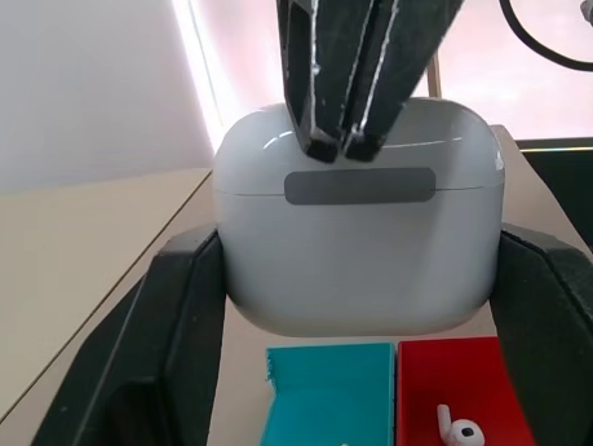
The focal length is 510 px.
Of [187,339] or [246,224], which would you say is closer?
[187,339]

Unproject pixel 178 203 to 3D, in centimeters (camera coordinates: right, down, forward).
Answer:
(-14.0, -2.3, 60.8)

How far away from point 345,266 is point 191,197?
1.802ft

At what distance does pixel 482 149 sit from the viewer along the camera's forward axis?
0.269ft

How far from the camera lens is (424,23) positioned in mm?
65

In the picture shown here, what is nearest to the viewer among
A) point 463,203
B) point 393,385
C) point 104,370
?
point 104,370

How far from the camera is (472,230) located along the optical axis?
85 mm

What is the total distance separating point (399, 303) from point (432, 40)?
0.149 feet

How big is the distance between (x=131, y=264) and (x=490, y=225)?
17.28 inches

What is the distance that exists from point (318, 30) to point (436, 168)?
0.102 feet

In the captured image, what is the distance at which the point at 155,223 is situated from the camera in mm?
566

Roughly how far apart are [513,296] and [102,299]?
400 mm

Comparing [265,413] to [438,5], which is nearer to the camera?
[438,5]

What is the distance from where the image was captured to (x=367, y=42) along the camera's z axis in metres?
0.064

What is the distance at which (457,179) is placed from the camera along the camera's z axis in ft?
0.270

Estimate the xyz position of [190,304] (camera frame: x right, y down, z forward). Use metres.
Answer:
(-0.015, 0.012, 0.073)

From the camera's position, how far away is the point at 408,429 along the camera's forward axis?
0.242 meters

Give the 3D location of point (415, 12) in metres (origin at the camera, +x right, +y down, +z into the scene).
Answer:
(0.015, -0.027, 0.064)

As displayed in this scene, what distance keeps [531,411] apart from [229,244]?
56 millimetres

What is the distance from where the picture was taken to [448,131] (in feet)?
0.267

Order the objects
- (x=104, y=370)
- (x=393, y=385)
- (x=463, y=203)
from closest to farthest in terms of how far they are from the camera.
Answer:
(x=104, y=370), (x=463, y=203), (x=393, y=385)

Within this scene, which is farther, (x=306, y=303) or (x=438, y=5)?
(x=306, y=303)

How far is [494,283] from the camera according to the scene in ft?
0.301
